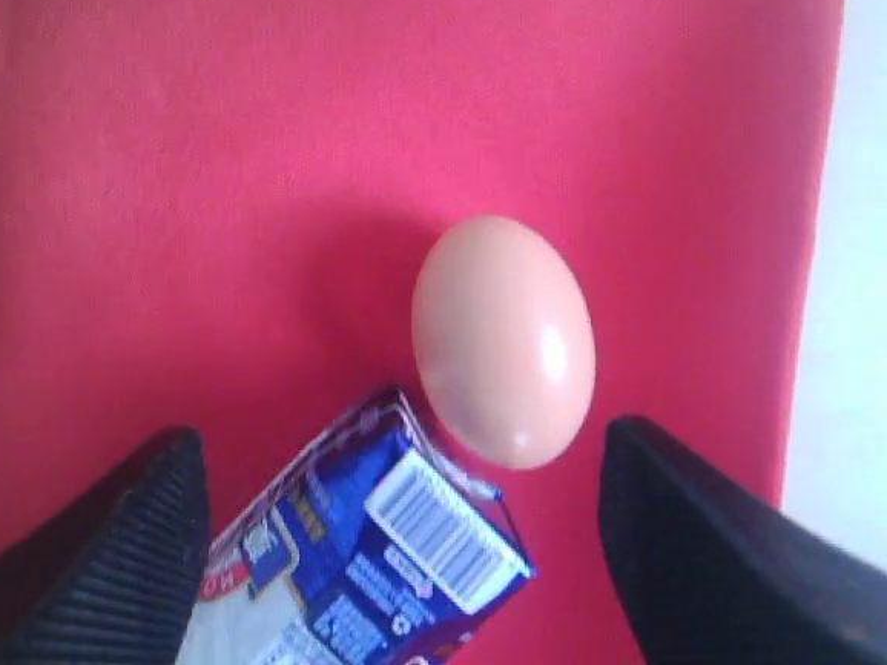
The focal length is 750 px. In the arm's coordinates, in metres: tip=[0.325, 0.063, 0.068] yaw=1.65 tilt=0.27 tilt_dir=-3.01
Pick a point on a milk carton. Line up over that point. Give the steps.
Milk carton: pixel (367, 558)
Where the gripper would land: (399, 384)
Offset right in the image ≈ -0.006 m
Offset up in the image ≈ -0.029 m
Image right, in the arm's axes = (cos(yaw), sin(yaw)) = (cos(1.65), sin(1.65)) = (-0.079, 0.997)
Image up, in the arm's axes = (-sin(yaw), cos(yaw)) = (-0.997, -0.079)
Move = offset right × image right + offset up × image up = -0.006 × (-0.079, 0.997) + (-0.029) × (-0.997, -0.079) = (0.029, -0.004) m
Target = tip + move = (0.325, 0.063) + (0.029, -0.004) = (0.354, 0.059) m
Distance to move = √(0.029² + (-0.004)²) = 0.029 m
Lined up already (within 0.02 m)? 0.029 ≥ 0.02, so no
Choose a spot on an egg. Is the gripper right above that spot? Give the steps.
Egg: pixel (504, 340)
Where the gripper would land: (399, 384)
Offset right in the image ≈ 0.021 m
Offset up in the image ≈ 0.015 m
Image right, in the arm's axes = (cos(yaw), sin(yaw)) = (cos(1.65), sin(1.65)) = (-0.079, 0.997)
Image up, in the arm's axes = (-sin(yaw), cos(yaw)) = (-0.997, -0.079)
Move = offset right × image right + offset up × image up = 0.021 × (-0.079, 0.997) + 0.015 × (-0.997, -0.079) = (-0.017, 0.020) m
Target = tip + move = (0.325, 0.063) + (-0.017, 0.020) = (0.308, 0.083) m
Distance to move = √((-0.017)² + 0.020²) = 0.026 m
Lined up (within 0.02 m)? 0.026 ≥ 0.02, so no
